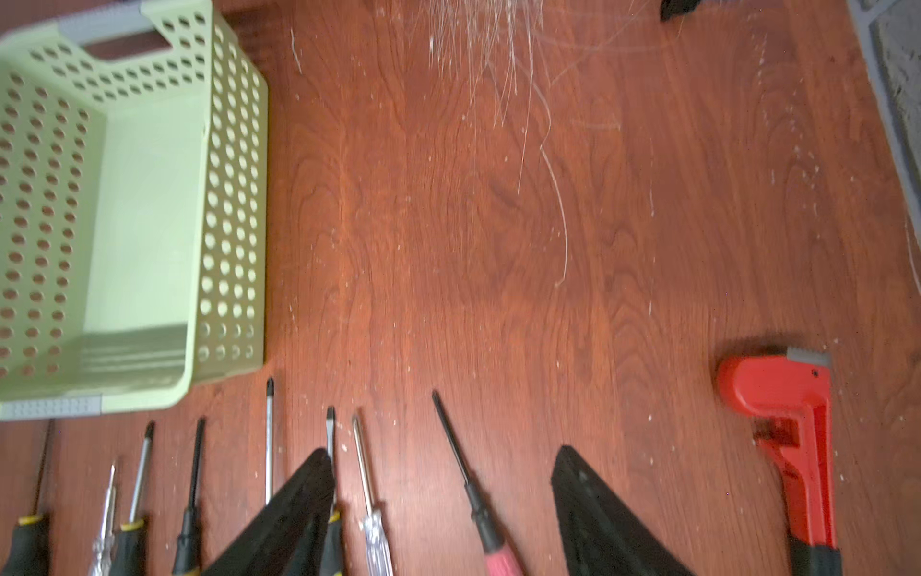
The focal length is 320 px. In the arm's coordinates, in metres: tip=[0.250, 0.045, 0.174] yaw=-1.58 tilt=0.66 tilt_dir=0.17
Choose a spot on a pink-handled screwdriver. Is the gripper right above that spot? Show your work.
Pink-handled screwdriver: at (500, 557)
Going straight down, the gripper lands at: (480, 394)
Error right in the image ≈ 0.015 m
Error up in the image ≈ -0.101 m
Image right, in the arm's axes = (cos(yaw), sin(yaw)) = (cos(-1.58), sin(-1.58)) = (-0.009, -1.000)
Image up, in the arm's axes = (-sin(yaw), cos(yaw)) = (1.000, -0.009)
Move = error right * image right + error up * image up = 0.015 * (-0.009, -1.000) + (-0.101) * (1.000, -0.009) = (-0.101, -0.014) m
New position = tip + move = (0.250, 0.045) + (-0.101, -0.014) = (0.149, 0.031) m
Length of the move = sqrt((-0.101)^2 + (-0.014)^2) = 0.102 m
Lined up (within 0.02 m)? 0.102 >= 0.02, so no
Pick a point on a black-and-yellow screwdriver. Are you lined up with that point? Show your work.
Black-and-yellow screwdriver: at (132, 546)
Going straight down, the gripper lands at: (480, 394)
Error right in the image ≈ -0.285 m
Error up in the image ≈ -0.120 m
Image right, in the arm's axes = (cos(yaw), sin(yaw)) = (cos(-1.58), sin(-1.58)) = (-0.009, -1.000)
Image up, in the arm's axes = (-sin(yaw), cos(yaw)) = (1.000, -0.009)
Move = error right * image right + error up * image up = -0.285 * (-0.009, -1.000) + (-0.120) * (1.000, -0.009) = (-0.117, 0.286) m
New position = tip + move = (0.250, 0.045) + (-0.117, 0.286) = (0.133, 0.331) m
Length of the move = sqrt((-0.117)^2 + 0.286^2) = 0.309 m
Lined up (within 0.02 m)? 0.309 >= 0.02, so no
